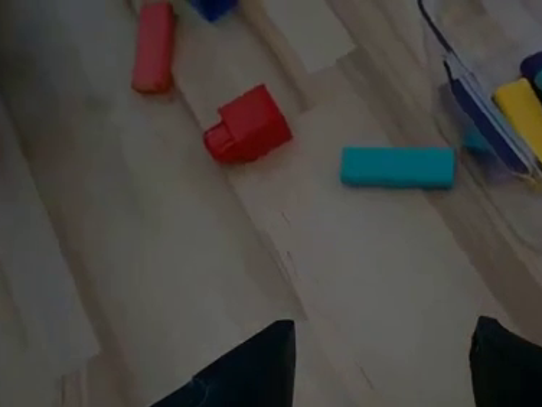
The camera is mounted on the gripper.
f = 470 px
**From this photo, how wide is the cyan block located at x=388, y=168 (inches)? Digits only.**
1.0

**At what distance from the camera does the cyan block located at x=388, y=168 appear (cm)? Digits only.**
31.5

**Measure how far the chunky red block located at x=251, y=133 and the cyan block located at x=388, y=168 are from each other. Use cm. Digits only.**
9.6

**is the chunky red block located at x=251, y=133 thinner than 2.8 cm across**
No.

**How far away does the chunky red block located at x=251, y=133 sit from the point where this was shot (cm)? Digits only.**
31.9

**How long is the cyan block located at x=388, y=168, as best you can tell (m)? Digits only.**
0.075

